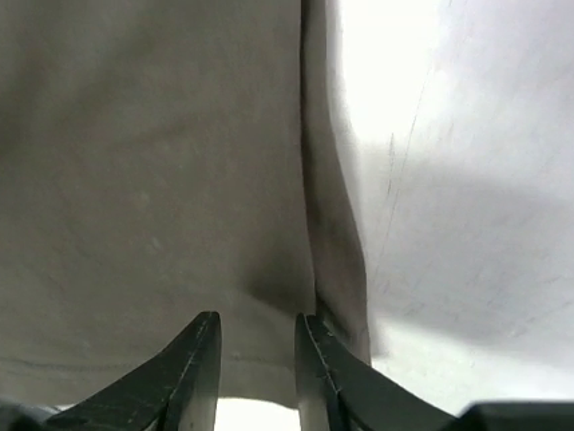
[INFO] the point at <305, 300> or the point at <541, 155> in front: the point at <541, 155>
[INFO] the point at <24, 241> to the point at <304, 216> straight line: 10.5 centimeters
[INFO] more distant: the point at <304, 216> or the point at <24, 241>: the point at <24, 241>
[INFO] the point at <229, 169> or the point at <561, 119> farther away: the point at <229, 169>
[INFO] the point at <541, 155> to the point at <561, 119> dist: 0.9 centimeters
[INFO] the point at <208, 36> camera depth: 13.9 centimeters
